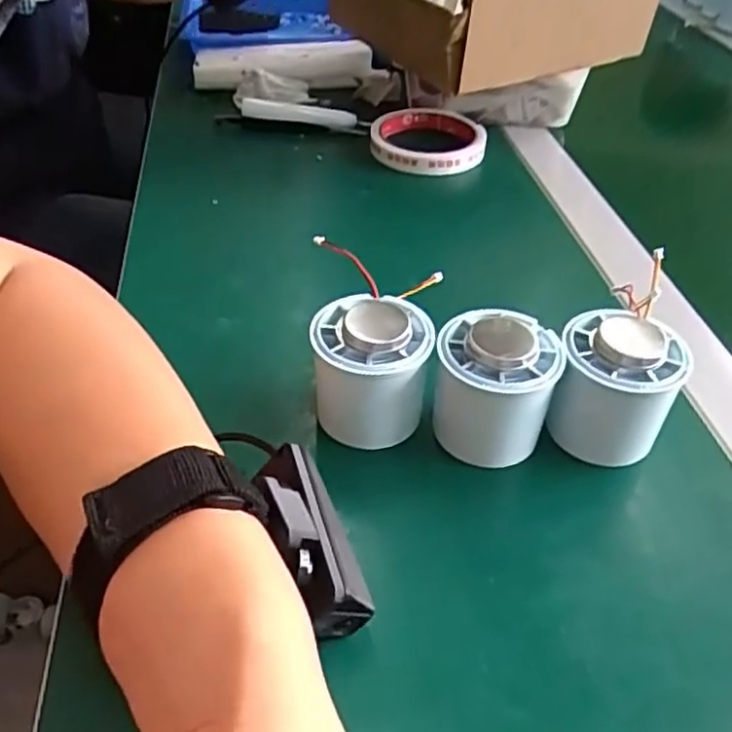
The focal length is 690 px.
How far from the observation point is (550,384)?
11.47 inches

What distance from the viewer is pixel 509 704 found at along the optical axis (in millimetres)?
245

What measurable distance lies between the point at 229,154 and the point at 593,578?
462 millimetres

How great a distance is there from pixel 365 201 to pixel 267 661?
0.396 meters

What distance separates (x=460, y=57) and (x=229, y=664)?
0.418 m

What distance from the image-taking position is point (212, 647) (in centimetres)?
18.3

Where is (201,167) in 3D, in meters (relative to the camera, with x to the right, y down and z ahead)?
(-0.139, -0.167, 0.586)

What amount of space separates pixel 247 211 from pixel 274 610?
400 millimetres

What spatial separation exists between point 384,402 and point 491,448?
5.4 centimetres

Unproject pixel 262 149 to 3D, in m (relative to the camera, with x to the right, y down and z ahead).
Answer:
(-0.087, -0.182, 0.582)

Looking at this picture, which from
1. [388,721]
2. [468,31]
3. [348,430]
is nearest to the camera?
[388,721]

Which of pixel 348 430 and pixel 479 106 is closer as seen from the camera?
pixel 348 430

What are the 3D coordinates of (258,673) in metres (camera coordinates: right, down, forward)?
(-0.027, 0.077, 0.174)

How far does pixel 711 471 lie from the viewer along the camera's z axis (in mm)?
320

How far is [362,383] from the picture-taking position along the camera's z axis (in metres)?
0.297

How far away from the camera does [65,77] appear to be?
0.774m

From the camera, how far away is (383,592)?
0.277m

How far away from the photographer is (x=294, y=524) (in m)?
0.239

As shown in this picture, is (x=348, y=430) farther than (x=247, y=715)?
Yes

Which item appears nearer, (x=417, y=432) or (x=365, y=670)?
(x=365, y=670)

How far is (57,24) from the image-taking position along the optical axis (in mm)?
720

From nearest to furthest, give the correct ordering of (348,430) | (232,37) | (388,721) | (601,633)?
1. (388,721)
2. (601,633)
3. (348,430)
4. (232,37)
